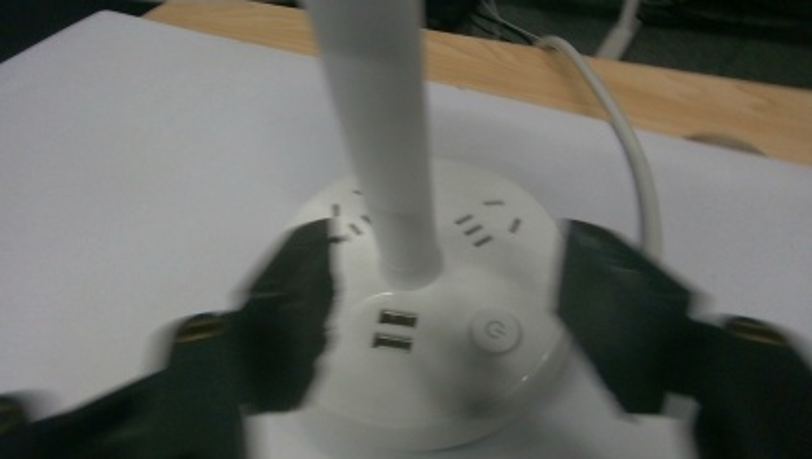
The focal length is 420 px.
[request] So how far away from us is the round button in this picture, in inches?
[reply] 5.3
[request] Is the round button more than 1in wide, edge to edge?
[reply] no
